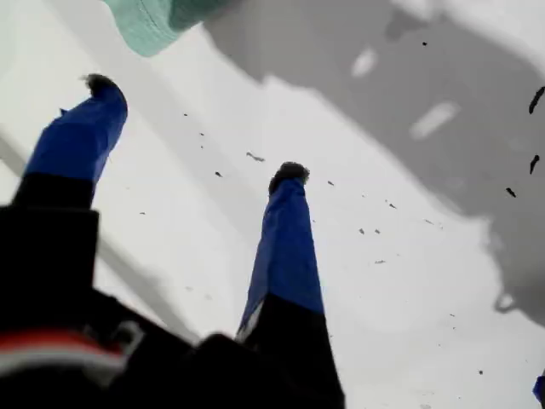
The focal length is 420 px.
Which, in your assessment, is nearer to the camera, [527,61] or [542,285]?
[527,61]

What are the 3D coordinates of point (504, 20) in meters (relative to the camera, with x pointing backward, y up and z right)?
(-0.154, 0.068, 0.086)

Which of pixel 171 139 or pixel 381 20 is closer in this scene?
pixel 381 20

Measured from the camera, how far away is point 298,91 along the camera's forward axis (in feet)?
0.659

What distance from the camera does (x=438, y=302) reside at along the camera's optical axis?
0.844 ft

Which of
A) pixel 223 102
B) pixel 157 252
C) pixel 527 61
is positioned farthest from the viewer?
pixel 157 252

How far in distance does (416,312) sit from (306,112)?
0.151 m

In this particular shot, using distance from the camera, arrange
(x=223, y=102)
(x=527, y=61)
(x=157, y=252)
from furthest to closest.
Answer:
(x=157, y=252)
(x=223, y=102)
(x=527, y=61)

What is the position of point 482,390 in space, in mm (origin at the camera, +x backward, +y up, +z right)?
(-294, -130, 148)

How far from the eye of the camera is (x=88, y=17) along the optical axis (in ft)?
0.712

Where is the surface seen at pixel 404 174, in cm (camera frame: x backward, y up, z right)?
(-20.9, 1.5, 6.7)

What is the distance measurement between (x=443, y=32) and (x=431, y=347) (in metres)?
0.208

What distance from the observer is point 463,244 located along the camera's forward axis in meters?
0.223

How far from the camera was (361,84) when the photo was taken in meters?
0.188

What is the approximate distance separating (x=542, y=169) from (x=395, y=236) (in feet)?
0.257

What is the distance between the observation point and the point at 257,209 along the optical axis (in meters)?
0.261

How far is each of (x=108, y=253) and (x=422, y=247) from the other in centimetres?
25.6

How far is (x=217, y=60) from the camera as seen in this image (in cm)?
20.6

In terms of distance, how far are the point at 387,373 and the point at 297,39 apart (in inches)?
10.05

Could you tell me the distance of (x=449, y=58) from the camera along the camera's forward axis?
0.554 ft

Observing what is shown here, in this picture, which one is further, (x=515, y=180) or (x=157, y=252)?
(x=157, y=252)

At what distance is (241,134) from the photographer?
0.750 ft

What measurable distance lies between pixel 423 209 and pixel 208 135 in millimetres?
124
